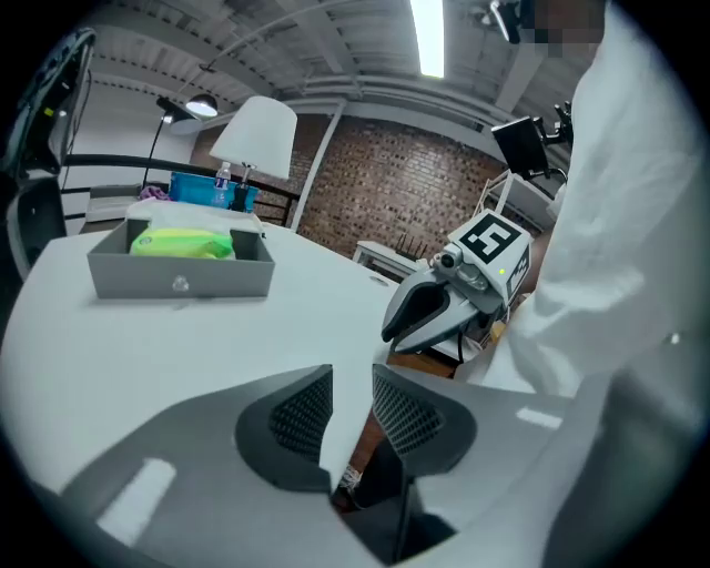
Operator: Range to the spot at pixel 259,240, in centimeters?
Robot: Roughly 27.7 cm.
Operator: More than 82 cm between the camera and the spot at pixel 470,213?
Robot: yes
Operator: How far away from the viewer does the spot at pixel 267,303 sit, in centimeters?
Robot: 22.5 cm.
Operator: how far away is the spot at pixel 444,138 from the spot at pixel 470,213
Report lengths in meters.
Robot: Looks like 1.055 m.
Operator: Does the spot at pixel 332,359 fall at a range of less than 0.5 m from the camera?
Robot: yes
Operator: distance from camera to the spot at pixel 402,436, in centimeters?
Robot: 7.2 cm, roughly.
